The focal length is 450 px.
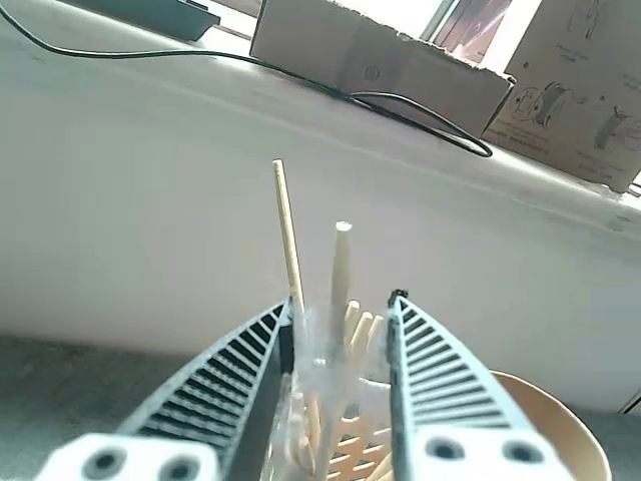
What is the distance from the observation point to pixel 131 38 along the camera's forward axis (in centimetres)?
27.0

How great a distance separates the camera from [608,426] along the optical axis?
0.583m

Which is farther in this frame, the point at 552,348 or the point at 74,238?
the point at 552,348

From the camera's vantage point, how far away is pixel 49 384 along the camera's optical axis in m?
0.364

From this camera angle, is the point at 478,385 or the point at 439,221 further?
the point at 439,221

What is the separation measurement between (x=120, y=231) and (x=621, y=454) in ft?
2.006

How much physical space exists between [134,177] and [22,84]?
9.0cm

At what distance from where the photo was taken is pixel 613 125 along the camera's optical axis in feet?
1.432

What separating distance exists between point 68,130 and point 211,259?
14.4 centimetres

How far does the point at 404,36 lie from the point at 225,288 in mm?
251

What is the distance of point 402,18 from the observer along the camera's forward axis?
27.17 inches

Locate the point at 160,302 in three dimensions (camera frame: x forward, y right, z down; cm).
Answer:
(40.1, -14.2, 5.5)

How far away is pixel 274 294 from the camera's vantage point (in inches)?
16.57

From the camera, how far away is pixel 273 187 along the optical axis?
0.366 metres

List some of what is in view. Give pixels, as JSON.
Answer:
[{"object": "cable", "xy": [301, 75]}]

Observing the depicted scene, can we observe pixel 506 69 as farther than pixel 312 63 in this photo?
Yes

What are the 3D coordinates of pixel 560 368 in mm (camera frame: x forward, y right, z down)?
(552, 292, 155)

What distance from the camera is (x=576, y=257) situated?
46.5 cm
